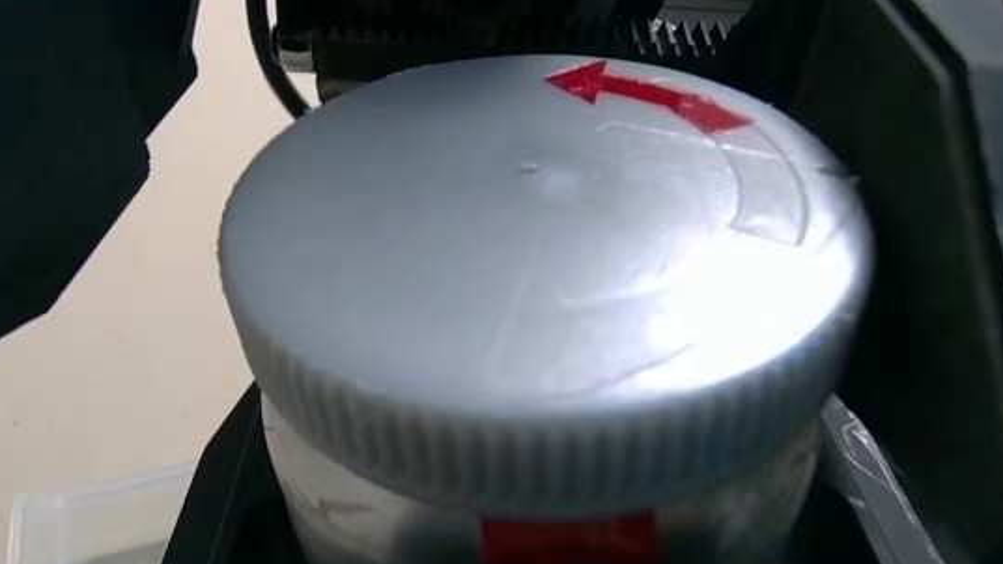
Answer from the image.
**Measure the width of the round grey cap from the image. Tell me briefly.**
Roughly 2.2 in.

